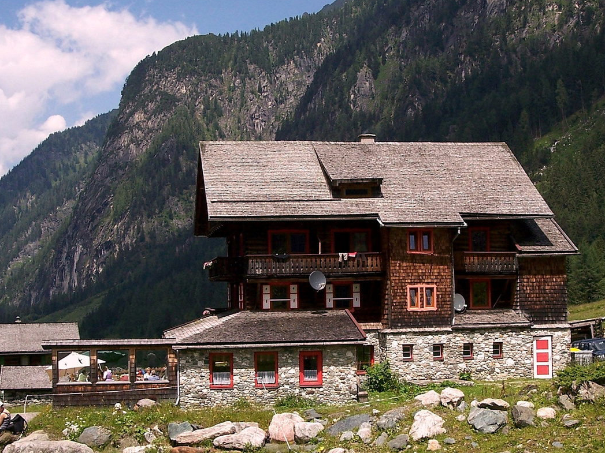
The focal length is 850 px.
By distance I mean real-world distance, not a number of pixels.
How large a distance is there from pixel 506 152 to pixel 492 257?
373 inches

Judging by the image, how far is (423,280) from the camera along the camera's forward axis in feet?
154

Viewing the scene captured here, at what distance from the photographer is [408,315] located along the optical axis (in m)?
46.6

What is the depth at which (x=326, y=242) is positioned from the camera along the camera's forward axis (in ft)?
157

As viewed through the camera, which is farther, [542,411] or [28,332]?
[28,332]

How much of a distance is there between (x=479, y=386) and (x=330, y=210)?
478 inches

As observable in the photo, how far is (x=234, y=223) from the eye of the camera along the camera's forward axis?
46737 mm

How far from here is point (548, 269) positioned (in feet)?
163

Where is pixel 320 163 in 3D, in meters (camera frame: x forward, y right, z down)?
(50.67, 1.10, -3.75)

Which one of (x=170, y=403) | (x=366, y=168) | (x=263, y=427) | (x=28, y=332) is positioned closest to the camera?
(x=263, y=427)

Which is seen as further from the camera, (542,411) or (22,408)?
(22,408)

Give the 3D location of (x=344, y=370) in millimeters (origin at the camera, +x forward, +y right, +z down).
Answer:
(42188, 2066, 7151)

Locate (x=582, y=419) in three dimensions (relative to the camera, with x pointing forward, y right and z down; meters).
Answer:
(28.70, 9.41, 6.50)

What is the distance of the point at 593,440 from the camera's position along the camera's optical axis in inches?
1039

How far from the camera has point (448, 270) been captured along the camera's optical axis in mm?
47508

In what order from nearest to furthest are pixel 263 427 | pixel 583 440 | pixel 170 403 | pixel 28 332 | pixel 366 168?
pixel 583 440 → pixel 263 427 → pixel 170 403 → pixel 366 168 → pixel 28 332

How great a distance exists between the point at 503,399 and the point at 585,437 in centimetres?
825

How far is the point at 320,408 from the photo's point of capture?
130ft

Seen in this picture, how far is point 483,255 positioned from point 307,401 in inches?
562

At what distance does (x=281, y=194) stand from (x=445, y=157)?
11.8m

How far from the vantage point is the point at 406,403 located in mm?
36836

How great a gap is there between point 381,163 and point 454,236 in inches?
268

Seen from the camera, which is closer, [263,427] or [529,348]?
[263,427]
